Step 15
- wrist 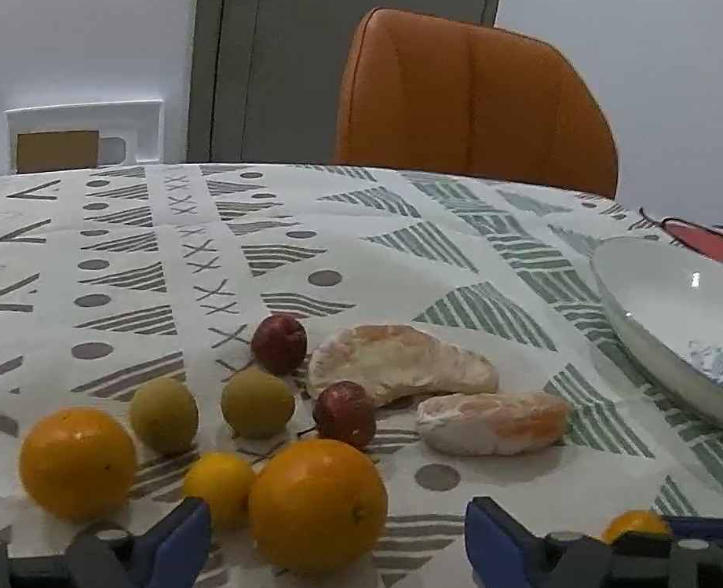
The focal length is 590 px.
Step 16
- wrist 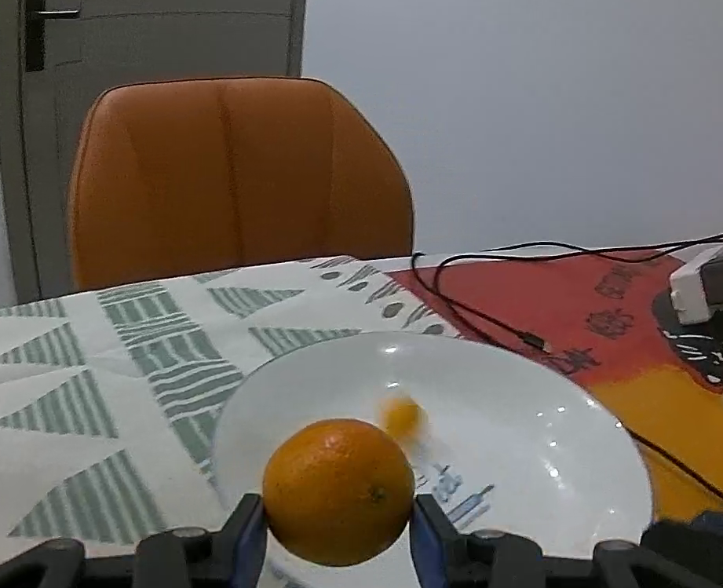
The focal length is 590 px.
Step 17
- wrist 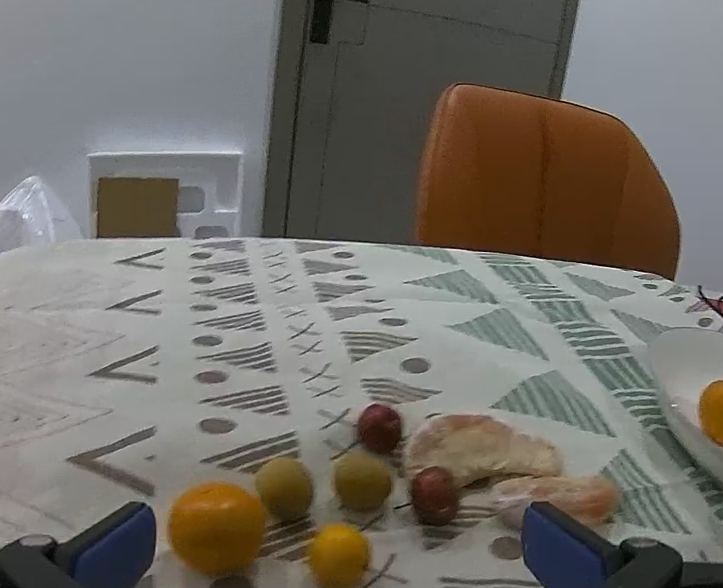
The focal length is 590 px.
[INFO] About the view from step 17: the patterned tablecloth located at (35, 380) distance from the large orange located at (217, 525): 17 centimetres.
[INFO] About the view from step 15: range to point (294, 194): 44 centimetres.
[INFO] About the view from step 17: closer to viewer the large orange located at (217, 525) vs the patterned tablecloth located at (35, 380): The large orange.
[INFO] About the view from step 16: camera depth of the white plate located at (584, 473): 27 centimetres.
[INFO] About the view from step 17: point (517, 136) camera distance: 82 centimetres.
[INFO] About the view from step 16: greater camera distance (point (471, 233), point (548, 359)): Point (471, 233).
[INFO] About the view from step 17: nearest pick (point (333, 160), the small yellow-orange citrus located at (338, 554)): The small yellow-orange citrus located at (338, 554).
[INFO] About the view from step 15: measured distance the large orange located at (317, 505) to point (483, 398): 10 centimetres.
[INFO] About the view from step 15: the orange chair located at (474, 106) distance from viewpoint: 82 centimetres.
